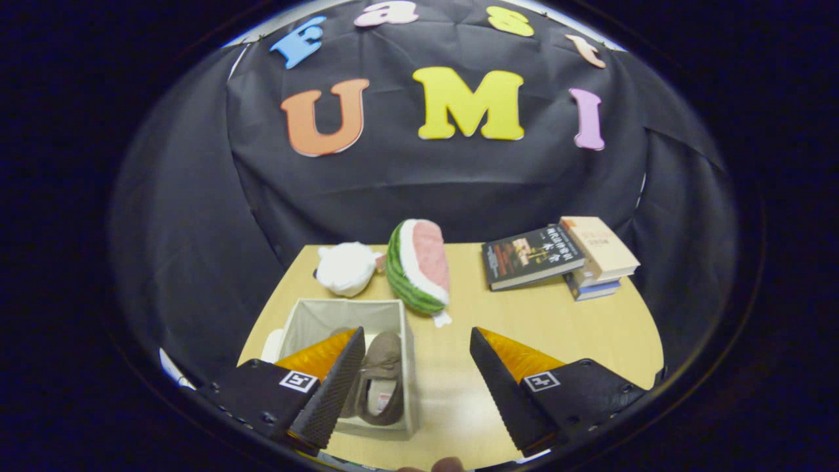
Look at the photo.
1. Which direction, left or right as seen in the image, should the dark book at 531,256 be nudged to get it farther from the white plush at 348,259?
right
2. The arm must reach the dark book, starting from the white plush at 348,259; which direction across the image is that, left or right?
right
